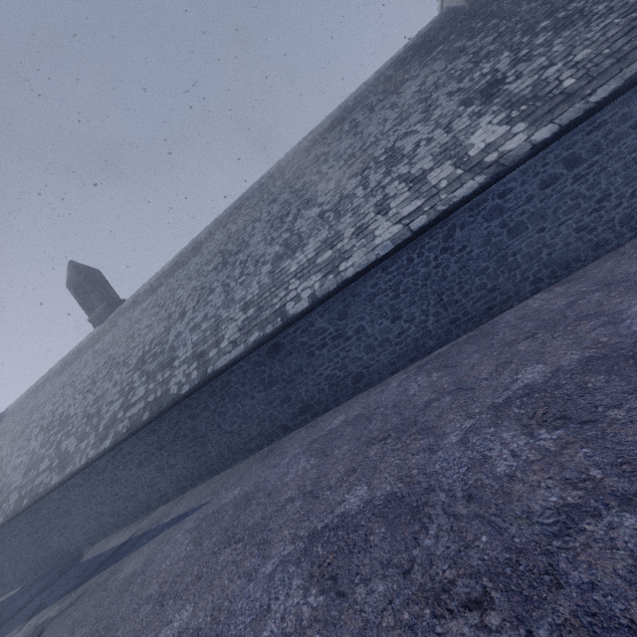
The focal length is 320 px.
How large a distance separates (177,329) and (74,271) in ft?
36.1

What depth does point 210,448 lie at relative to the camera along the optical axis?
34.7 feet

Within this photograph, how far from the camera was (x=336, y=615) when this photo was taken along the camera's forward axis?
11.0 feet

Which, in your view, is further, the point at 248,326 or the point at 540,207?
the point at 248,326

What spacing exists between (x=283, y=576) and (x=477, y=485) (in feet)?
9.52

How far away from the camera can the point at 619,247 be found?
699 centimetres

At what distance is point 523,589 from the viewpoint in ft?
8.29

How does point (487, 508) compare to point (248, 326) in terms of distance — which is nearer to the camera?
point (487, 508)

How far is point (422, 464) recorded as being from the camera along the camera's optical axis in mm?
4637

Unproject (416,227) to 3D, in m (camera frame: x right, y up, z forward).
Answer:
(2.37, 2.20, 7.68)

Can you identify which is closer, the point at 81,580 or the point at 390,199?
the point at 390,199

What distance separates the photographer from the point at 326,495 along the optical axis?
5.48 m

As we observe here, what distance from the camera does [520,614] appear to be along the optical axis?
240cm

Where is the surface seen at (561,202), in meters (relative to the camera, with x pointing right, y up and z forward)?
(5.40, 2.57, 7.07)

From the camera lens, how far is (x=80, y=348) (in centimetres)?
1906

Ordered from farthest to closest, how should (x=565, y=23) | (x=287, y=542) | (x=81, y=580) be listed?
(x=81, y=580), (x=565, y=23), (x=287, y=542)

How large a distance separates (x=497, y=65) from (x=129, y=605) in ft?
51.1

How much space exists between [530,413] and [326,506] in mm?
3371

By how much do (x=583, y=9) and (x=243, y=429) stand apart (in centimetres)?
1448

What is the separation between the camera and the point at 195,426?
1054cm

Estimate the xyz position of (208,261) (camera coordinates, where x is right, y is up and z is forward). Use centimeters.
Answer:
(-488, 254, 1414)

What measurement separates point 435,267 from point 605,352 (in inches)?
162

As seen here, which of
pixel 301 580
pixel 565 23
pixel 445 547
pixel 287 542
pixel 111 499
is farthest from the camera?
pixel 111 499
